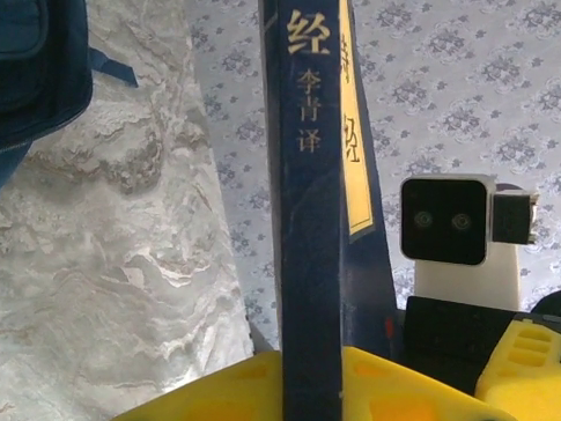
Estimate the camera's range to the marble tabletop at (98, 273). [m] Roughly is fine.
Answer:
Approximately 0.42 metres.
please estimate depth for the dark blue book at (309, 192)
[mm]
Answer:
61 millimetres.
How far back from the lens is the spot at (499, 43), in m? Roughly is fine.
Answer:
Roughly 0.59 metres.
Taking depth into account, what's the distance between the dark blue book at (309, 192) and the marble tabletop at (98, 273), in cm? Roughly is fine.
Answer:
Roughly 40 centimetres.
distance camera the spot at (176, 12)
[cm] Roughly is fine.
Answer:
Estimated at 62 centimetres.
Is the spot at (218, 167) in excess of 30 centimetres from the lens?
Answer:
Yes.
